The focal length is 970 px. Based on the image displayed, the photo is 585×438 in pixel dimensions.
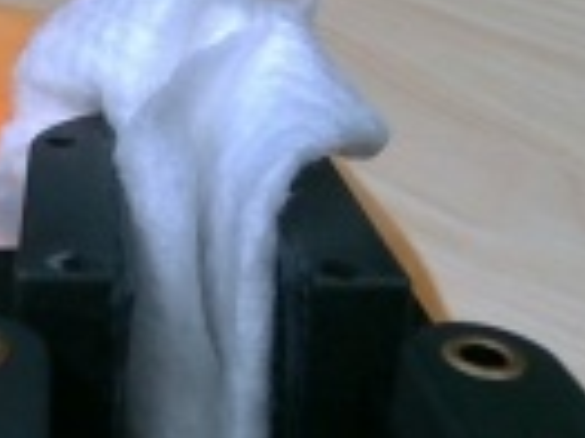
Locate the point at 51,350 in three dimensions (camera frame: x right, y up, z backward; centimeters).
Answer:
(-1.8, -1.0, -7.2)

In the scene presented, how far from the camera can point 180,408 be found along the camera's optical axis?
0.273 feet

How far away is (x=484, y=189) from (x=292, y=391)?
0.153 metres

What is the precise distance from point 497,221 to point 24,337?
16.2 cm

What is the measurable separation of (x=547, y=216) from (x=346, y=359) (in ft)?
0.492

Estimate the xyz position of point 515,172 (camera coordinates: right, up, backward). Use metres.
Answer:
(0.047, 0.011, -0.227)

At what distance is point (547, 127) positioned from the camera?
0.236m

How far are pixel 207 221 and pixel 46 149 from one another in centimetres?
1.7

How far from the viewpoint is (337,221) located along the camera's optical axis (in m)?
0.083

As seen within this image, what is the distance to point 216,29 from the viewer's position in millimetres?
100

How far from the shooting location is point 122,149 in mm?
91

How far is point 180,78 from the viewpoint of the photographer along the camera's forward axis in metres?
0.095

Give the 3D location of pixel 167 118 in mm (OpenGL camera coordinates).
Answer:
(-12, 10, -92)

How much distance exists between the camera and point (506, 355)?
0.240ft

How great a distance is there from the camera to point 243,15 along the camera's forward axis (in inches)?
3.96

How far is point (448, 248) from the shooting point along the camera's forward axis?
8.42 inches
